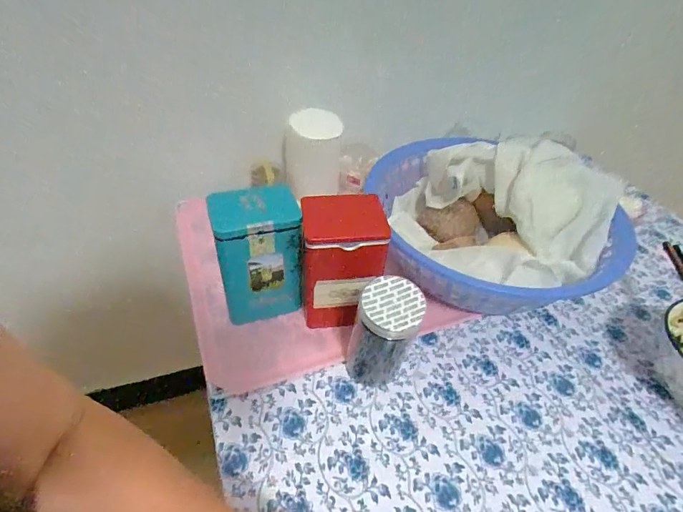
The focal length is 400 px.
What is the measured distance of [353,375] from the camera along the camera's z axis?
42.8 centimetres

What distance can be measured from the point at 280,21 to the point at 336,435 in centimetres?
37.5

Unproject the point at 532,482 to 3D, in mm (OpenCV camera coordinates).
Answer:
(173, 206, 364)

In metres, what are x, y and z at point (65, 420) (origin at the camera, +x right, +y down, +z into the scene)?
(-0.179, 0.107, 0.260)

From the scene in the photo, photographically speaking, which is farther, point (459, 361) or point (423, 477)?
point (459, 361)

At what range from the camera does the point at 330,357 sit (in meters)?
0.441

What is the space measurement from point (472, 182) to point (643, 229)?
33.5 centimetres

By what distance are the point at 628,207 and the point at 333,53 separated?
51.4 cm

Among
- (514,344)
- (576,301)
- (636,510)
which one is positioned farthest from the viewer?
(576,301)

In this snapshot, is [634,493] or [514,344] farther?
[514,344]

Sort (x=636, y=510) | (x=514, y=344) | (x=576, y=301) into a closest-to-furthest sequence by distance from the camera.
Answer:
(x=636, y=510) < (x=514, y=344) < (x=576, y=301)

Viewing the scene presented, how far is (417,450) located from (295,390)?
13.2 cm

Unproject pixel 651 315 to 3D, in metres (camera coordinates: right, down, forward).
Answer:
(0.403, 0.078, 0.522)

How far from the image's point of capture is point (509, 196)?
0.523 metres

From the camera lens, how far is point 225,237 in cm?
37.7

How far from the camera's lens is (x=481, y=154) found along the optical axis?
53.8 centimetres

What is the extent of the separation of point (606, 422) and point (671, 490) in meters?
0.070

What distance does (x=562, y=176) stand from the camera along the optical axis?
516 millimetres

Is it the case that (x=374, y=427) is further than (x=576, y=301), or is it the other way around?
(x=576, y=301)

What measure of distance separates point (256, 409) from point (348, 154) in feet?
1.390

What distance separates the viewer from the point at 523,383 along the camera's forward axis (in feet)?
1.428

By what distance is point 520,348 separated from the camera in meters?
0.468

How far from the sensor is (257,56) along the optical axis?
422 mm
